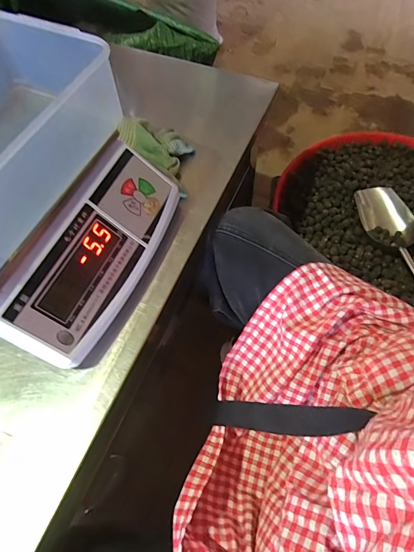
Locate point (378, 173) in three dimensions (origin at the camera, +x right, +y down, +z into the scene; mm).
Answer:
(412, -245, 863)

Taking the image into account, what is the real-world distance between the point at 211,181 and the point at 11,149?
27.7 cm

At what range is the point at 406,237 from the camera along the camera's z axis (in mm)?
779

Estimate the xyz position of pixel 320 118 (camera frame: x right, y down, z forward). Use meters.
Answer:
(0.436, -0.606, 1.387)

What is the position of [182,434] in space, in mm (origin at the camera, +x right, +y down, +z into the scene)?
(-61, 385, 877)

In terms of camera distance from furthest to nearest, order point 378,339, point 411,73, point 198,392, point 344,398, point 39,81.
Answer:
point 411,73 > point 198,392 > point 39,81 > point 378,339 > point 344,398

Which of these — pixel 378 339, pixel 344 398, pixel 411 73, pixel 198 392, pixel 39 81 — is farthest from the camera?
pixel 411 73

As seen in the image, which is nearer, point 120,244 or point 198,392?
point 120,244

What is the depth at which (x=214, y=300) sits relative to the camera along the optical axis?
54.3 centimetres

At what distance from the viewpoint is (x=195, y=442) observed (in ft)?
2.865

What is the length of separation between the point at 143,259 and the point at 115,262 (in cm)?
3.8

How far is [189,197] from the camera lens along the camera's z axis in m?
0.524

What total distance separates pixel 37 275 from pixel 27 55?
28.1 centimetres

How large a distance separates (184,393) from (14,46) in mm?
772

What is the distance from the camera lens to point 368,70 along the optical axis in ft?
5.255

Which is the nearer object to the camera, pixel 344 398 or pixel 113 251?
pixel 344 398

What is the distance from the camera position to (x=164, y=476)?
81.1 centimetres

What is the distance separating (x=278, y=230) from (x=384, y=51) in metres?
1.671

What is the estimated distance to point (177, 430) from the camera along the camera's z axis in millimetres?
876

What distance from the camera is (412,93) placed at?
1508mm

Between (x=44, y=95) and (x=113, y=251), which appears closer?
(x=113, y=251)

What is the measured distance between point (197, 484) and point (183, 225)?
0.321 metres

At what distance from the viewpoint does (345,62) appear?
1664 mm
